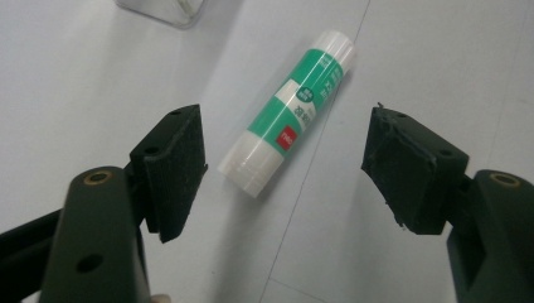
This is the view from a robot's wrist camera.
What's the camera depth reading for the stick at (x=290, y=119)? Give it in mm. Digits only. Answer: 137
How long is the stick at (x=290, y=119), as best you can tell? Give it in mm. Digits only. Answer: 96
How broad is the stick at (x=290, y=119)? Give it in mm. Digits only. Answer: 24
